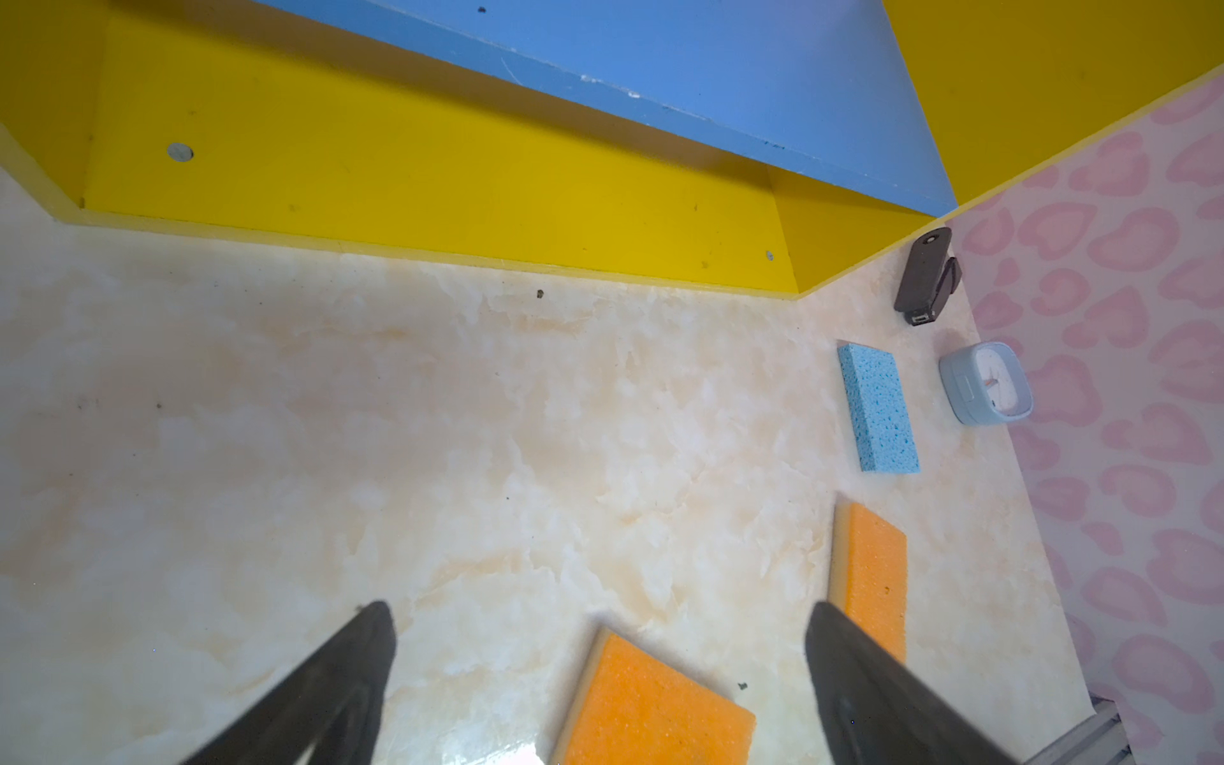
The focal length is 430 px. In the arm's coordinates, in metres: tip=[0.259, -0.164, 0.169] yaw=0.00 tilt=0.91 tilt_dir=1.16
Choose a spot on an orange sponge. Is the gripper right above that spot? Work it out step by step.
Orange sponge: at (652, 706)
Spot straight below the gripper: (453, 582)
Error right in the picture ≈ 0.110 m
Error up in the picture ≈ -0.062 m
Picture right, in the arm's axes = (cos(yaw), sin(yaw)) = (cos(0.00), sin(0.00)) = (1.000, 0.000)
Picture up, in the arm's axes = (-sin(yaw), cos(yaw)) = (0.000, 1.000)
Move = error right × picture right + error up × picture up = 0.110 × (1.000, 0.000) + (-0.062) × (0.000, 1.000) = (0.110, -0.062) m
New position = tip + move = (0.259, -0.164) + (0.110, -0.062) = (0.369, -0.226) m
Length of the move = √(0.110² + (-0.062)²) = 0.126 m
Lined up (within 0.02 m)? 0.126 ≥ 0.02, so no
